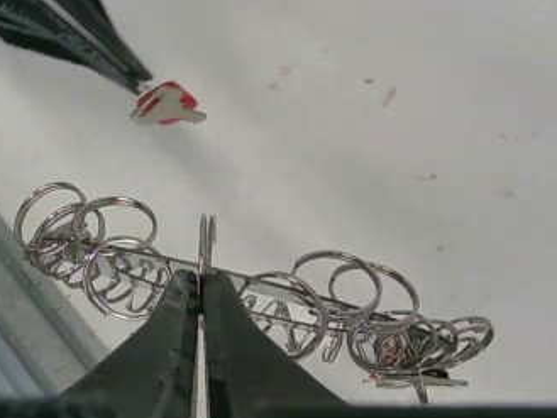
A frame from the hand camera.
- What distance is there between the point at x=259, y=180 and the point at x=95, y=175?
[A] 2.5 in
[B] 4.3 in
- [B] 4.3 in
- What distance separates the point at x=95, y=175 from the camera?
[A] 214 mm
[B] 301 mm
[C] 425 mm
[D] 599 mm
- [C] 425 mm
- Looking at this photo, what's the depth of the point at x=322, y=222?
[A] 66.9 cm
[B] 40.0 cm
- [B] 40.0 cm
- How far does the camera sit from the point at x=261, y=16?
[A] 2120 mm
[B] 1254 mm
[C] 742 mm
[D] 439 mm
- [D] 439 mm
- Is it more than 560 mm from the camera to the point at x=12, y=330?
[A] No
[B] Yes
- [A] No
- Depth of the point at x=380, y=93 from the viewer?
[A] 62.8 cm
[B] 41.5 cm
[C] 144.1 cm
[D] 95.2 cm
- [B] 41.5 cm
